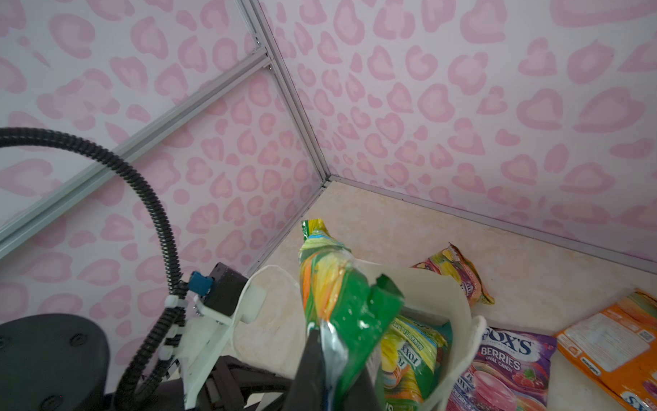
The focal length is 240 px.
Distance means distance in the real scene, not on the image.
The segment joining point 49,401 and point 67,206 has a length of 45.7 cm.
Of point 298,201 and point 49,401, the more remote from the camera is point 298,201.
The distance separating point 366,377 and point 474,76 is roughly 47.1 cm.
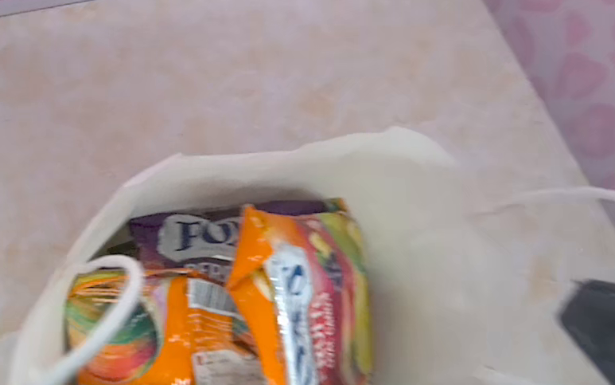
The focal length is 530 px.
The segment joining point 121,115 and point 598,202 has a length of 58.4 cm.
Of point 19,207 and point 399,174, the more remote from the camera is point 19,207.
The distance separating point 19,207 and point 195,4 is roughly 28.4 cm.
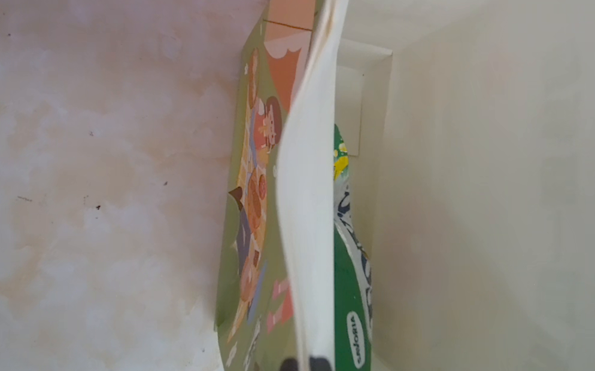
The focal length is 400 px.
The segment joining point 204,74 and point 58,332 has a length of 19.0 cm.
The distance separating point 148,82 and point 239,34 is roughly 7.9 cm.
